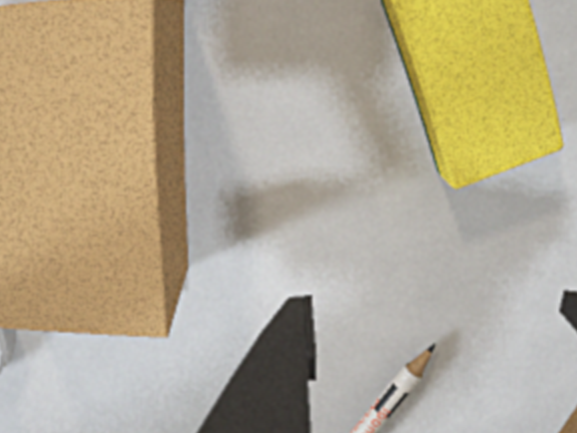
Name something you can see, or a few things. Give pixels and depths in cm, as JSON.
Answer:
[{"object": "marker", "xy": [385, 403], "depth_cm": 33.4}, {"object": "box", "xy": [61, 161], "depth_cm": 20.7}, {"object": "sponge", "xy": [475, 71], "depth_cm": 24.3}]

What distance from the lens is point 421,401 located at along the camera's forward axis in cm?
35.1

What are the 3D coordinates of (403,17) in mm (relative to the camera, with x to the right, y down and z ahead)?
(52, -91, 233)

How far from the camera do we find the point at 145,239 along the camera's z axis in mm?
221

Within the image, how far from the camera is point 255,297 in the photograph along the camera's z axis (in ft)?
1.04

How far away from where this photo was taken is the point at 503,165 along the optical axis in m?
0.26

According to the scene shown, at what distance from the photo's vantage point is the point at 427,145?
286mm

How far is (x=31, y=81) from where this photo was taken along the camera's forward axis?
19.4 centimetres

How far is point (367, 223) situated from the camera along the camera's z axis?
0.989ft

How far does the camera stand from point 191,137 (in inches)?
11.05

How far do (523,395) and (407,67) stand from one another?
0.25 meters

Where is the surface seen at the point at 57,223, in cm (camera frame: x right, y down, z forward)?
(-9.8, 0.2, 21.7)
